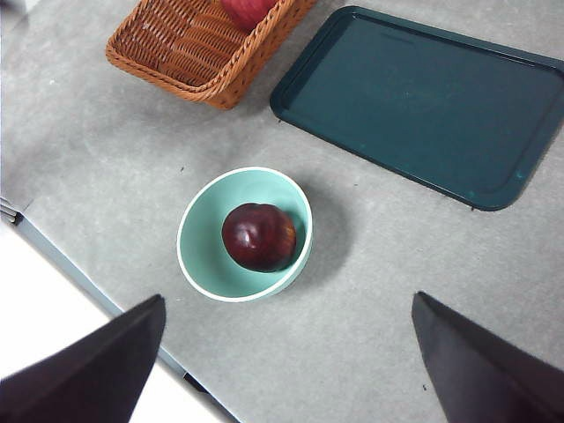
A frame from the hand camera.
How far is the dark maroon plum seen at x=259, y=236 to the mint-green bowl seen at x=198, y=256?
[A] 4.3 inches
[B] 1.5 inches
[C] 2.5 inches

C

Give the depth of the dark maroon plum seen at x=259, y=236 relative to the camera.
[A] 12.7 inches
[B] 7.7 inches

A

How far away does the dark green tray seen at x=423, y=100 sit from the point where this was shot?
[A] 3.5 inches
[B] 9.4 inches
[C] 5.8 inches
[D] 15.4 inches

D

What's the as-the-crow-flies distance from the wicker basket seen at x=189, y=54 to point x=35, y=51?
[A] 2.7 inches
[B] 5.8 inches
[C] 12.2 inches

C

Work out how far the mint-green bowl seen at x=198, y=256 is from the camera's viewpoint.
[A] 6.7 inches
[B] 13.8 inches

B

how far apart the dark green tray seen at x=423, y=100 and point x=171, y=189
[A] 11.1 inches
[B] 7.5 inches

A

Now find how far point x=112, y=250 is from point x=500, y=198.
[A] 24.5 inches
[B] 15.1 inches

B

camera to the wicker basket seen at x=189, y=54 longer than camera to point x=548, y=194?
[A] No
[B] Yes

B

